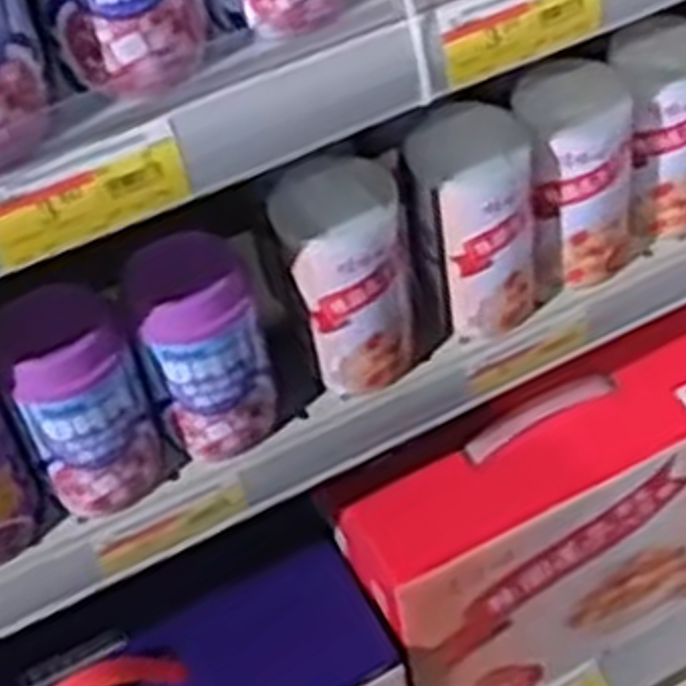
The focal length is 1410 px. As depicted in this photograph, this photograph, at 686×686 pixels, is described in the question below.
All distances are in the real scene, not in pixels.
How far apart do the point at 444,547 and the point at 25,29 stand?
419mm

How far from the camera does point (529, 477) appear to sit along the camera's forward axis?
854mm

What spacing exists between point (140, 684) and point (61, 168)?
0.398m

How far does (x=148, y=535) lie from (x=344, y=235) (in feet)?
0.613

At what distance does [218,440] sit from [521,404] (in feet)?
0.743

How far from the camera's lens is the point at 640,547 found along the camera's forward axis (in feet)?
3.053

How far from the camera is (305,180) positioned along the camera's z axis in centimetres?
69.1

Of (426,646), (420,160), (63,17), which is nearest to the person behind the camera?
(63,17)

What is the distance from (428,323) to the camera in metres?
0.780

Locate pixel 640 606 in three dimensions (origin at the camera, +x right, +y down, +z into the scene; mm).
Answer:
(201, 178, 948)

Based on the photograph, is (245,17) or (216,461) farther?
(216,461)

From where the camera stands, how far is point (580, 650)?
0.956 metres

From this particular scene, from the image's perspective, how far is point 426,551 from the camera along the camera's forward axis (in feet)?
2.710

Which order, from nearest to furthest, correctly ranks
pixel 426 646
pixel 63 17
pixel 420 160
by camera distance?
1. pixel 63 17
2. pixel 420 160
3. pixel 426 646

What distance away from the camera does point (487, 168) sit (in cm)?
70.1

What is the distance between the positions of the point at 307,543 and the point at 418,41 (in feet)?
1.317

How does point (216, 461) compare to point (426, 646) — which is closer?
point (216, 461)

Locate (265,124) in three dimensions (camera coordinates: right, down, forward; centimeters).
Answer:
(-3.2, -9.2, 59.0)

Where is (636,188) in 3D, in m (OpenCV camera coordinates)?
(0.165, -0.087, 0.777)

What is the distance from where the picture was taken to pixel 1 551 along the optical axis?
726 millimetres

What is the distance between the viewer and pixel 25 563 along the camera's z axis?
736mm

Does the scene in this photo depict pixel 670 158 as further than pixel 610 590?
No

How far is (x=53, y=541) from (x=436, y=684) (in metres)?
0.281
